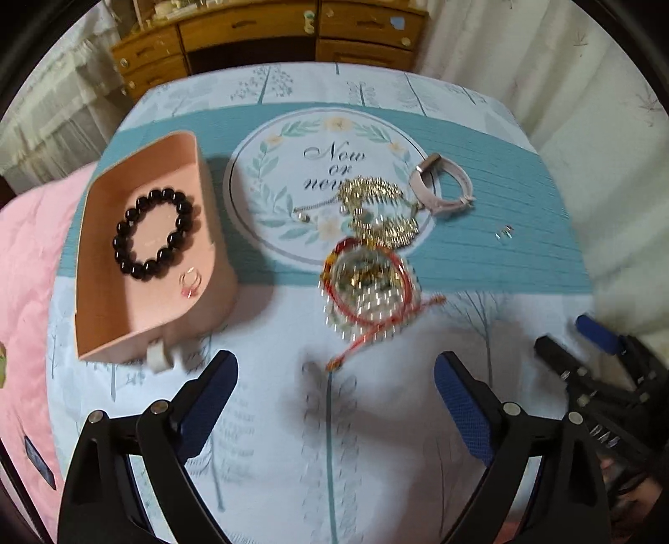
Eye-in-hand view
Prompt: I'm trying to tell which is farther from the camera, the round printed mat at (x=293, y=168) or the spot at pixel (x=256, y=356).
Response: The round printed mat at (x=293, y=168)

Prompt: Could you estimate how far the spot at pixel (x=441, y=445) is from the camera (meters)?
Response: Around 0.15 meters

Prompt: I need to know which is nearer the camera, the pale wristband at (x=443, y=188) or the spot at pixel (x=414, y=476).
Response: The spot at pixel (x=414, y=476)

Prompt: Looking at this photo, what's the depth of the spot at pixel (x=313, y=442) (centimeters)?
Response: Around 15 centimeters

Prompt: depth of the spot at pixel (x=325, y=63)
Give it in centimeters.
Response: Around 29 centimeters

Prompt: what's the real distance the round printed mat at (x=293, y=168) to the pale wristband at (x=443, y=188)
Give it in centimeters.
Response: Around 15 centimeters

